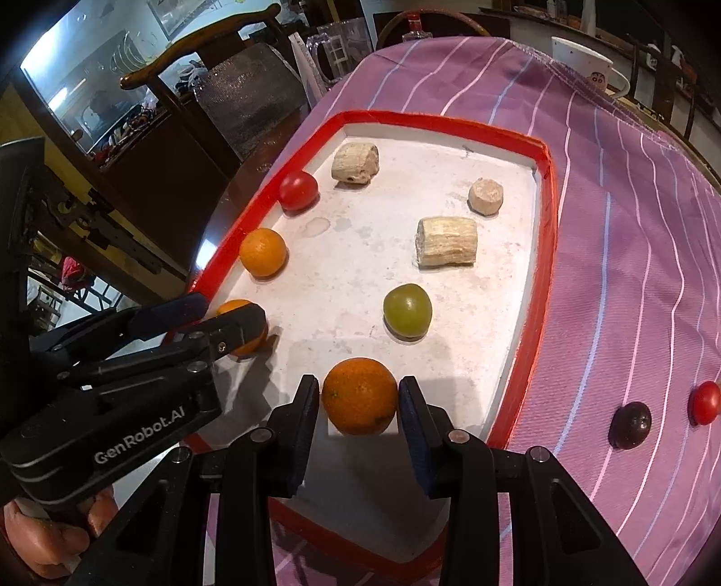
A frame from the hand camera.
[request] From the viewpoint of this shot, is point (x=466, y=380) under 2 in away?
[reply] No.
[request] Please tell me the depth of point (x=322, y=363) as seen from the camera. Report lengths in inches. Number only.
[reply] 6.0
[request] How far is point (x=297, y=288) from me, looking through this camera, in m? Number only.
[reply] 0.182
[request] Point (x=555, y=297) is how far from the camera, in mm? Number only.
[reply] 139
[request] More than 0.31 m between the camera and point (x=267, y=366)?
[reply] No.
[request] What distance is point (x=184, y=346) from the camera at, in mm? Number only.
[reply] 86
